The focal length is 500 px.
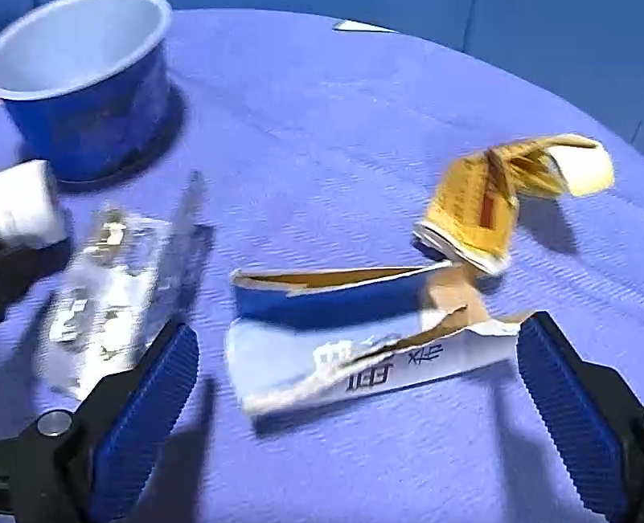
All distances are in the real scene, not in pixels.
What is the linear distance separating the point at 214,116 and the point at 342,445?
0.154m

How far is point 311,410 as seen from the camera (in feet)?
0.470

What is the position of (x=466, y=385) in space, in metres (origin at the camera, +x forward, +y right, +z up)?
(0.147, 0.044, -0.040)

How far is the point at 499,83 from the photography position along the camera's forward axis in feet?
0.774

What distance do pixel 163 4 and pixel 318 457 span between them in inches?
7.17

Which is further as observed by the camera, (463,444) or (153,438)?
(463,444)

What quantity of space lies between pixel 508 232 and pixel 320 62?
0.145 metres

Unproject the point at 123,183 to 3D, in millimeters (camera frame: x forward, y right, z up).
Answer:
(193, -83, 30)

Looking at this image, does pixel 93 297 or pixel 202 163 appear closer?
pixel 93 297

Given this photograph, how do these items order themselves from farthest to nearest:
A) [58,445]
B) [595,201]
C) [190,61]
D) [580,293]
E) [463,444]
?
[190,61]
[595,201]
[580,293]
[463,444]
[58,445]

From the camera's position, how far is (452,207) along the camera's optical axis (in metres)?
0.165

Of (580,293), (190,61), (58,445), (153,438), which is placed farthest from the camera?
(190,61)

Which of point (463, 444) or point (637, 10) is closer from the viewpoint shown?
point (463, 444)

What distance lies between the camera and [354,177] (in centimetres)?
19.6

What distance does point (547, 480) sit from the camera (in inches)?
5.03

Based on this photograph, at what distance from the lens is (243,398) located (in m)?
0.134

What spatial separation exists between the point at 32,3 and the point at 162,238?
10.81 inches

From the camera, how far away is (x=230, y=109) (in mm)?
220

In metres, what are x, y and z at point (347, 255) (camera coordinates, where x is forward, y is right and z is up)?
(0.175, 0.009, 0.002)

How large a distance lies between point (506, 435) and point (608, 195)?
0.396 feet

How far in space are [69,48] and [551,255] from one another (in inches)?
9.26

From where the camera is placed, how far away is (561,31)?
45.0cm

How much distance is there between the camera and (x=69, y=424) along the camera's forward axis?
7.6cm
